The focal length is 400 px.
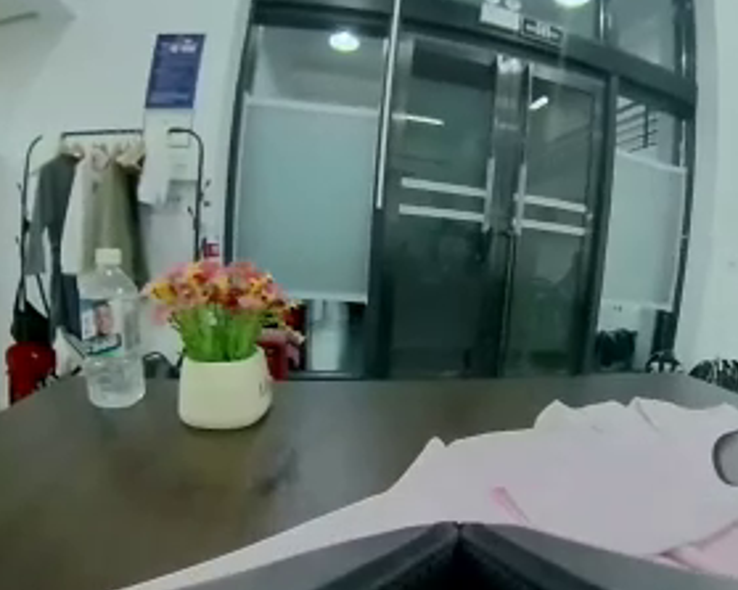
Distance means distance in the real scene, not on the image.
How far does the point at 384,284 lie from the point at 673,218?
249.6 centimetres

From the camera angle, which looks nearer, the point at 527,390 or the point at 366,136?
the point at 527,390

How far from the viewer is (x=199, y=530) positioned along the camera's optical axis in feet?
0.895

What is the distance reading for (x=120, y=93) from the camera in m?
2.097

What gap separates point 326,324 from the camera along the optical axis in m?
2.690

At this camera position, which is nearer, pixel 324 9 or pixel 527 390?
pixel 527 390

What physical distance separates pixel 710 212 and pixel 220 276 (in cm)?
353.3

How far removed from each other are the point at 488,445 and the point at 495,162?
8.323ft

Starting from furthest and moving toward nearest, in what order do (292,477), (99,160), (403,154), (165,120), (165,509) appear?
(403,154)
(165,120)
(99,160)
(292,477)
(165,509)

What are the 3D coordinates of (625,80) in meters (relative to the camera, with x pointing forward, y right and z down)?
(2.534, 1.916, -1.736)

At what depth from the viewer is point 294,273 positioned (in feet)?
8.636

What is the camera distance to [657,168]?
2686 millimetres

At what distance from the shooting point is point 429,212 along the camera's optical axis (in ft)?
8.514

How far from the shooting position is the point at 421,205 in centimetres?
258.6

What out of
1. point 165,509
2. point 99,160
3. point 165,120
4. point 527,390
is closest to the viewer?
point 165,509

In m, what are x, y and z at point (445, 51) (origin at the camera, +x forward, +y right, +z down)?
(2.469, 0.461, -1.655)

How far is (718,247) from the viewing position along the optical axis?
244.3cm

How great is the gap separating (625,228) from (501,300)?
1223mm

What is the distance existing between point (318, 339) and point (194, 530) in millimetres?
2437

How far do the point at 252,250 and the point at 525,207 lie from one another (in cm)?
185.0

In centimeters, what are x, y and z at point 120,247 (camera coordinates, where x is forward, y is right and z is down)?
(185.3, -120.3, -23.8)

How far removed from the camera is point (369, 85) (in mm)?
2514

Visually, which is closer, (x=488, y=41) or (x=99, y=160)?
(x=99, y=160)
